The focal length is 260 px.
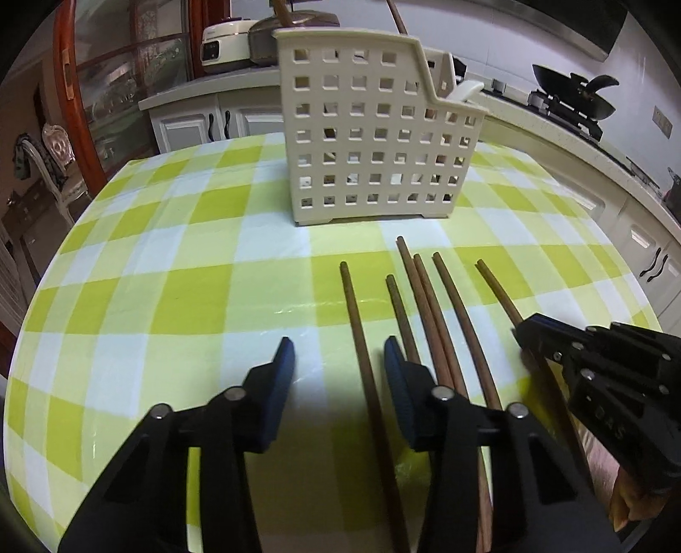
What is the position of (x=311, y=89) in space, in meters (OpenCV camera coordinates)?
(-0.017, -0.111, 0.124)

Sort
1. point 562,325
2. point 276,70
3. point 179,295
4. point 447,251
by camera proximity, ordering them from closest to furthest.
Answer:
point 562,325 → point 179,295 → point 447,251 → point 276,70

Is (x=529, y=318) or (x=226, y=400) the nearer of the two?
(x=226, y=400)

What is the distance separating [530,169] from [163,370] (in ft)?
1.844

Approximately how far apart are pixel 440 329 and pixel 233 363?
4.78 inches

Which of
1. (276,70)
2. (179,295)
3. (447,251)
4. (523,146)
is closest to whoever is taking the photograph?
(179,295)

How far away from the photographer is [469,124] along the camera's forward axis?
0.495ft

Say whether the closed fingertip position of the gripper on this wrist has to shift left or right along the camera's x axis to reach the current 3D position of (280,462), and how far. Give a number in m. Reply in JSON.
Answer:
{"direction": "left", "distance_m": 0.028}

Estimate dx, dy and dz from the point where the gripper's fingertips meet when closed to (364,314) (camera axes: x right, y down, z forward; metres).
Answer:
(0.015, -0.014, 0.026)

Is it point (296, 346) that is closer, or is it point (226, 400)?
point (226, 400)

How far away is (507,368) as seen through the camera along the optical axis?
0.434 feet

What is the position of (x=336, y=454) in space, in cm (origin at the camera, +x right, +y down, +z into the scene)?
(-0.2, 8.3, 10.5)

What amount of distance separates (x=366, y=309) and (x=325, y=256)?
5.2 centimetres

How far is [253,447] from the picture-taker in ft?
0.206

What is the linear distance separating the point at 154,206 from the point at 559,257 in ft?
1.452

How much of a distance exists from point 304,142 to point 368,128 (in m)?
0.043

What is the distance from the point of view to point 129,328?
140 mm

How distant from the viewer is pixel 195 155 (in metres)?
0.319

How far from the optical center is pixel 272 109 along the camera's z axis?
0.545 metres

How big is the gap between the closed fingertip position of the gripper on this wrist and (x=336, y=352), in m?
0.011

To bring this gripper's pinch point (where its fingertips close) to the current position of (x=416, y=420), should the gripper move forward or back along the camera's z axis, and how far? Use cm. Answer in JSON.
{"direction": "back", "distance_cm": 6.0}

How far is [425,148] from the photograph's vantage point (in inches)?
6.47

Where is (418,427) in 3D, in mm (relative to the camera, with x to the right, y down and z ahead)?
(24, 44, 67)

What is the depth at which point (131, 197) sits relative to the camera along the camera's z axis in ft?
0.834

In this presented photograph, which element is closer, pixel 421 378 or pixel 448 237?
pixel 421 378

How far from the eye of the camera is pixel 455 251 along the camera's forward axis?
196 mm

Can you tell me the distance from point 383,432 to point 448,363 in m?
0.054
